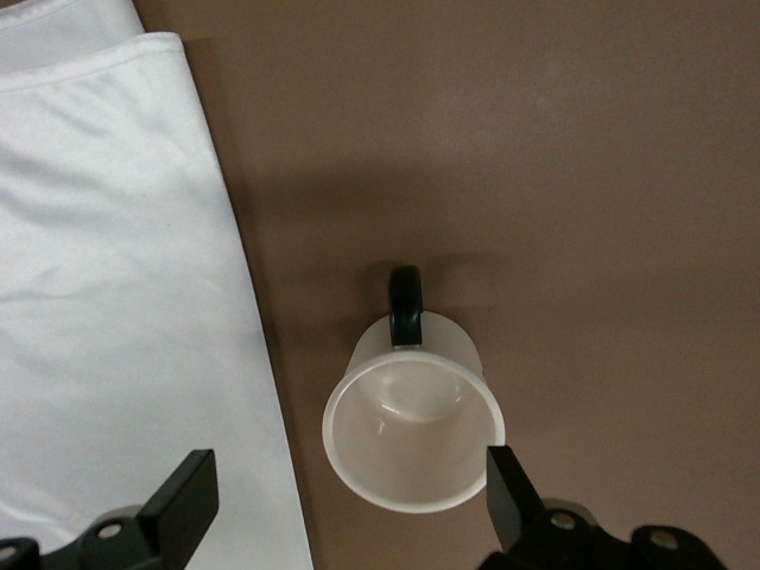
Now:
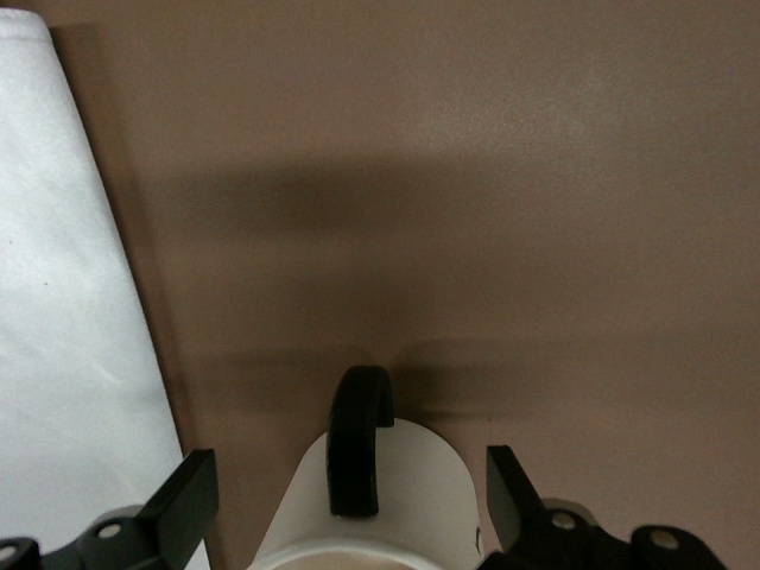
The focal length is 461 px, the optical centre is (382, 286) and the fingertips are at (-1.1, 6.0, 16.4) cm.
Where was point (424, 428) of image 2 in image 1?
[443, 316]
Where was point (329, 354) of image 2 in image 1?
[377, 267]
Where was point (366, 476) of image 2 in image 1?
[415, 319]
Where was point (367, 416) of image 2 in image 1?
[413, 289]
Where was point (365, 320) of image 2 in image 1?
[401, 240]
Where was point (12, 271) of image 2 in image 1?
[168, 244]
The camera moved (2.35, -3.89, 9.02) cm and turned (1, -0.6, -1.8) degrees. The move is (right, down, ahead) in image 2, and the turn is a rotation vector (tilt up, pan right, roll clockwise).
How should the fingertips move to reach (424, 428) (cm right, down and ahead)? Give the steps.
Same point in image 1: (443, 316)
Lens distortion: small
With the camera's turn undone = (443, 316) rotated by (-1, 0.6, 1.8) degrees = (447, 326)
Disparity in y = 326 - 428 = -102 px
Pixels from centre = 326 - 286 = 40 px
Depth = (focal length * move down - pixels from centre * move ahead) / disparity = (461 * (-3.89) - 40 * 9.02) / (-102) = (-1793.29 - 360.8) / (-102) = -2154.09 / (-102) = 21.1 cm
Right of the camera = (x - centre x) * depth / focal length = (424 - 382) * 21.1 / 461 = 1.9 cm
Down from the camera = (y - centre y) * depth / focal length = (428 - 286) * 21.1 / 461 = 6.5 cm
Offset = (right, down, depth) - fingertips = (1.9, 6.5, 21.1) - (-1.1, 6.0, 16.4) = (3.0, 0.5, 4.7) cm
Would closing now pinch that exact spot? no
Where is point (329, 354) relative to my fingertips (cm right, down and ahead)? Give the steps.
Same point in image 1: (377, 267)
Lens distortion: small
With the camera's turn undone = (377, 267) rotated by (-1, 0.6, 1.8) degrees = (382, 275)
Disparity in y = 275 - 354 = -79 px
Pixels from centre = 275 - 286 = -11 px
Depth = (focal length * move down - pixels from centre * move ahead) / disparity = (461 * (-3.89) - (-11) * 9.02) / (-79) = (-1793.29 - (-99.22)) / (-79) = -1694.07 / (-79) = 21.4 cm
Right of the camera = (x - centre x) * depth / focal length = (329 - 382) * 21.4 / 461 = -2.5 cm
Down from the camera = (y - centre y) * depth / focal length = (354 - 286) * 21.4 / 461 = 3.2 cm
Offset = (right, down, depth) - fingertips = (-2.5, 3.2, 21.4) - (-1.1, 6.0, 16.4) = (-1.4, -2.8, 5.0) cm
Would closing now pinch that exact spot? no
